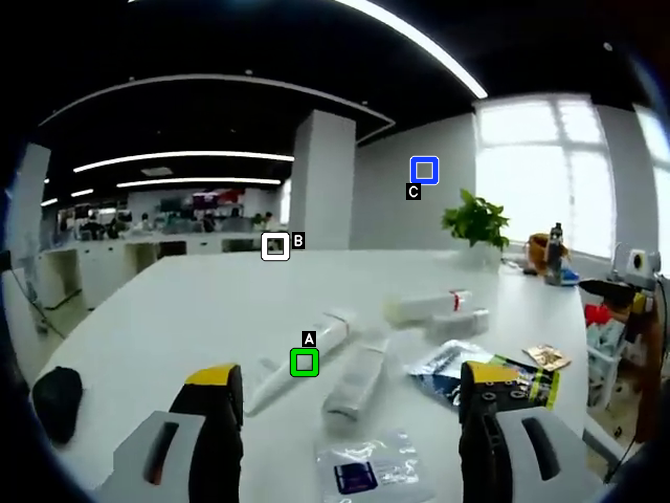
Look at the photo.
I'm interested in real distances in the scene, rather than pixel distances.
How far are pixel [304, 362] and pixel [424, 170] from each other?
2.95 metres
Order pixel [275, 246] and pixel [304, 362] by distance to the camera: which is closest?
Pixel [304, 362]
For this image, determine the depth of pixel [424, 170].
2.60 metres
